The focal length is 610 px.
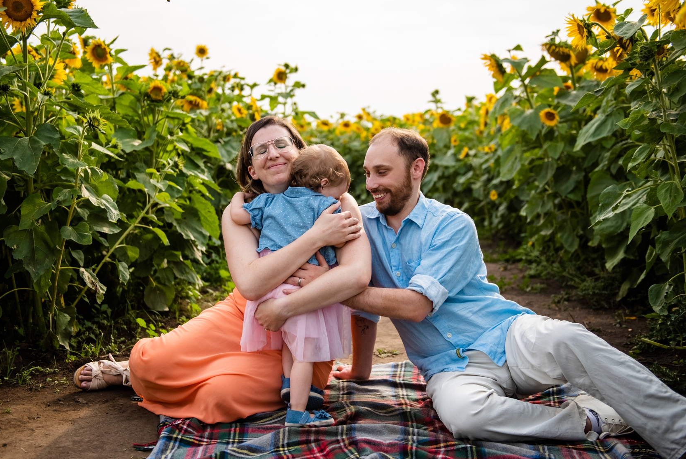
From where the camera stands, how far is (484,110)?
6.61 metres

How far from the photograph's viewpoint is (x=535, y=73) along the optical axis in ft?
15.4

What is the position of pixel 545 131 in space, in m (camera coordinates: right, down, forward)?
(1.56, -0.75, 4.73)

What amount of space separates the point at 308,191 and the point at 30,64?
1525 millimetres

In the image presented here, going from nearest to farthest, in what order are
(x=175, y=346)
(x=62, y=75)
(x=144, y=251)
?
1. (x=175, y=346)
2. (x=62, y=75)
3. (x=144, y=251)

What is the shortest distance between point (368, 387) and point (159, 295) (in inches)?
63.5

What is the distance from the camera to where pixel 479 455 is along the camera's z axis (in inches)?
89.3

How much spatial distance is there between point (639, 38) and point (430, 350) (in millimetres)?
1647

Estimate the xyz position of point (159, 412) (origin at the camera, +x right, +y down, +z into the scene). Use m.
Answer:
(-0.82, 0.82, 2.72)

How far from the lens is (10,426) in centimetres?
258

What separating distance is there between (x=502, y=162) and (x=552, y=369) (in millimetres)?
2797

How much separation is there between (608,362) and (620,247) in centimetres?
199

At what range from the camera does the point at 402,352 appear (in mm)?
3875

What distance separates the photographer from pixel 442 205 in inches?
117

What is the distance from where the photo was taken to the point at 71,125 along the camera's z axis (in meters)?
3.13

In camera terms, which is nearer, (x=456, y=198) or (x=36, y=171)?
(x=36, y=171)

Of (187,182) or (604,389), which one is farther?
(187,182)

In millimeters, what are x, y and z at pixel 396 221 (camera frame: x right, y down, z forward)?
(249, -39, 2866)

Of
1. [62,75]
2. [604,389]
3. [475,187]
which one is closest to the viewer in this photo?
[604,389]

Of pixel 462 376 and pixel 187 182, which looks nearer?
pixel 462 376

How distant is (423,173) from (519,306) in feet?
2.45

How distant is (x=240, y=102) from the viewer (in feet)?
17.9

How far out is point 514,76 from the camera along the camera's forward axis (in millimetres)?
4760
